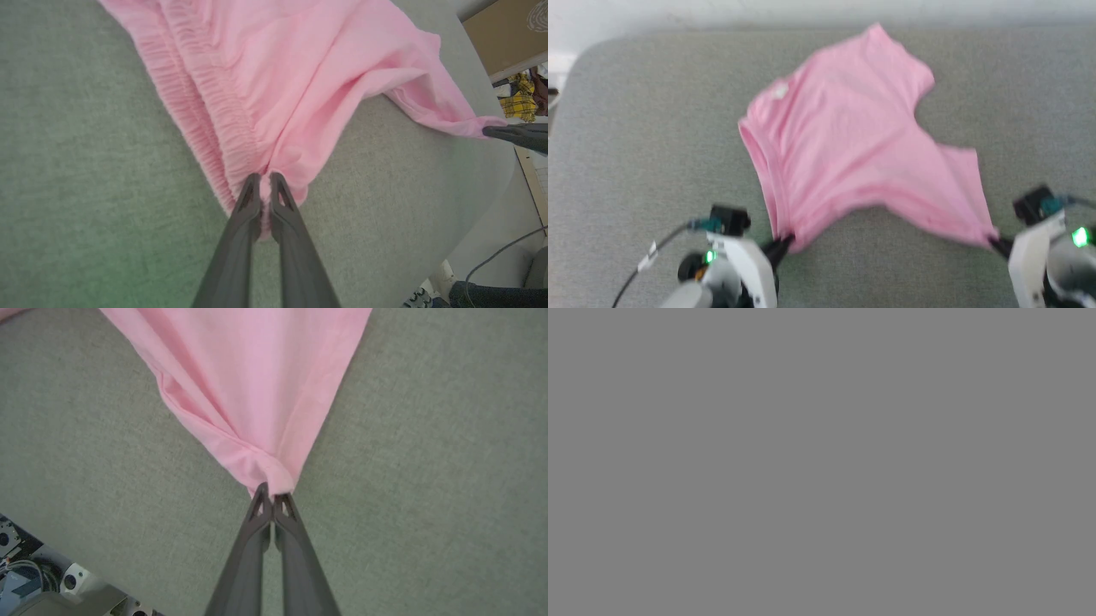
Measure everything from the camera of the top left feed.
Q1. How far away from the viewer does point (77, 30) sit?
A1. 94 millimetres

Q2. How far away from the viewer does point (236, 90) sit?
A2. 116 millimetres

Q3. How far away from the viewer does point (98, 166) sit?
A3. 87 millimetres

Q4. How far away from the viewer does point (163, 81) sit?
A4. 101 millimetres

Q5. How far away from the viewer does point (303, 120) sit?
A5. 129 millimetres

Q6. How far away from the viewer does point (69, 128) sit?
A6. 85 millimetres

